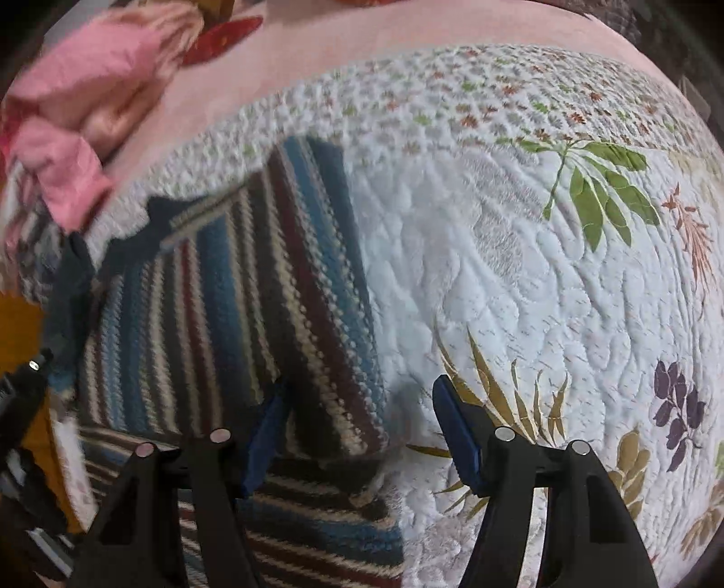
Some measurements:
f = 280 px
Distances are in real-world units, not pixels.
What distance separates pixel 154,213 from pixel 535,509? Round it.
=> 0.38 meters
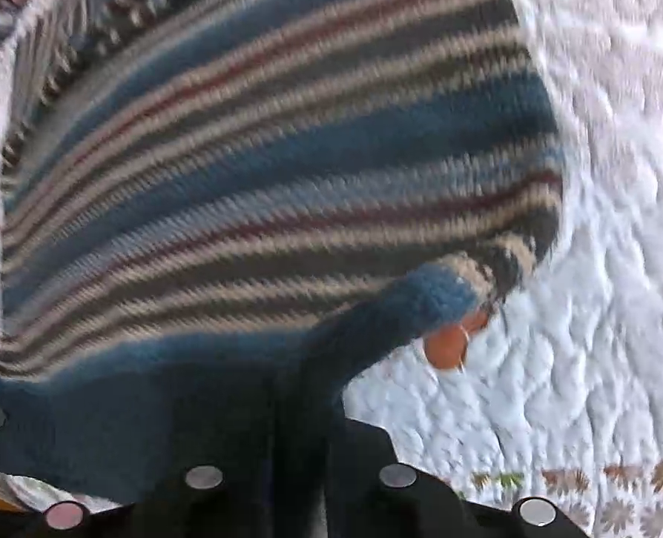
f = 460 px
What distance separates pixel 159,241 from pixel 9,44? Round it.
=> 0.56 meters
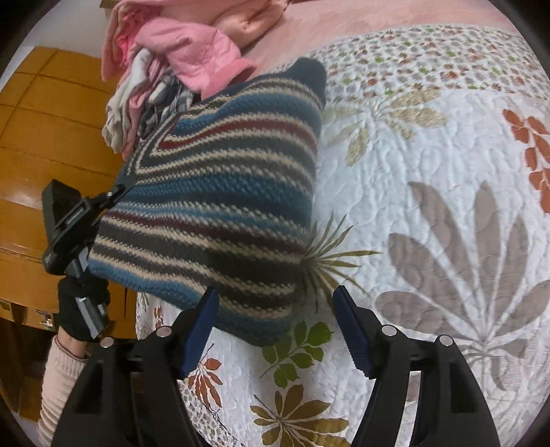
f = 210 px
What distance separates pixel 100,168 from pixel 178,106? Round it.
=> 1.42 meters
